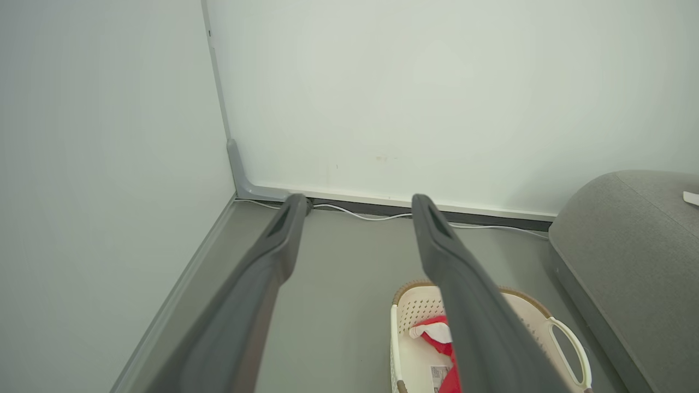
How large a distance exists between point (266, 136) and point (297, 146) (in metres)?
0.081

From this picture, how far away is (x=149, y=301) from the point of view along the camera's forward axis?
424 millimetres

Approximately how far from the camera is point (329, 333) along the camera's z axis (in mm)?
508

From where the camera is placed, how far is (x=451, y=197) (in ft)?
2.500

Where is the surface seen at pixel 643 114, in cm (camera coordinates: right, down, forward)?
(69.2, -17.8, 58.5)

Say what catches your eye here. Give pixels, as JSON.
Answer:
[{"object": "basket", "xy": [568, 340]}]

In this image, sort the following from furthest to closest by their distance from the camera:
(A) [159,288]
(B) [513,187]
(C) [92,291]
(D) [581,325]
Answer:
1. (B) [513,187]
2. (D) [581,325]
3. (A) [159,288]
4. (C) [92,291]

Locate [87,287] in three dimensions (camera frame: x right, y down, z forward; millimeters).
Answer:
(-325, 121, 313)

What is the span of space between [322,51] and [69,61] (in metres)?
0.408

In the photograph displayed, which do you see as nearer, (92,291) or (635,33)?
(92,291)

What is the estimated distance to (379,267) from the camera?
0.642m

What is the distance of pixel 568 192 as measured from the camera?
72.7cm

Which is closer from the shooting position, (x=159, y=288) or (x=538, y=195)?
(x=159, y=288)

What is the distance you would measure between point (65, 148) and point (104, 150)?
1.91 inches

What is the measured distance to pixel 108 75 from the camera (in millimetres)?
318

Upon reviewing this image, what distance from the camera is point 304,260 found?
0.638 meters

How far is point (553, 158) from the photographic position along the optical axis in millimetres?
671

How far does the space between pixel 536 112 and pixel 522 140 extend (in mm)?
71
